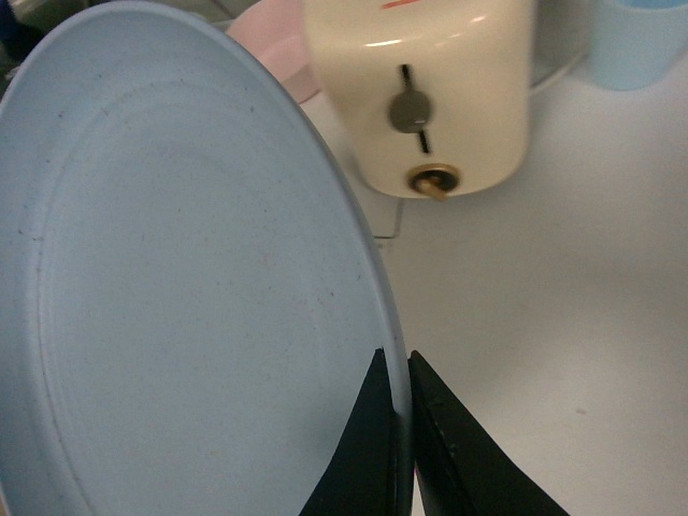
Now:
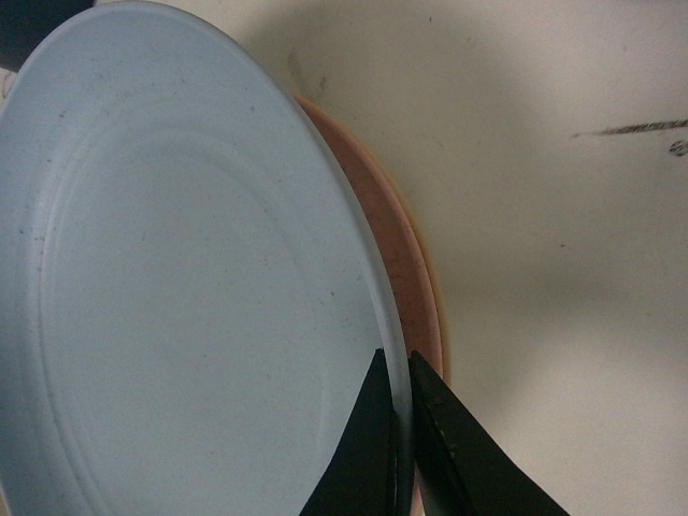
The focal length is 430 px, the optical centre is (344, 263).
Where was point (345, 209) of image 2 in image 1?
moved
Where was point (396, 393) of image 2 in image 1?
on the gripper
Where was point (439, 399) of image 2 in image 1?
on the gripper
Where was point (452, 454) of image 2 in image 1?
on the gripper
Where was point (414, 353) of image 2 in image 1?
on the gripper
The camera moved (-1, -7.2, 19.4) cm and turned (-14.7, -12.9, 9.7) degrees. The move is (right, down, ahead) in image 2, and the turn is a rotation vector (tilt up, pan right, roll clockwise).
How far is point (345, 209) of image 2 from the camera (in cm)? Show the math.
In image 1: it moved, so can't triangulate
Estimated depth: about 8.1 cm
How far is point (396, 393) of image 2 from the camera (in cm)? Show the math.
In image 1: it moves with the camera, so can't triangulate
Estimated depth: about 8.2 cm
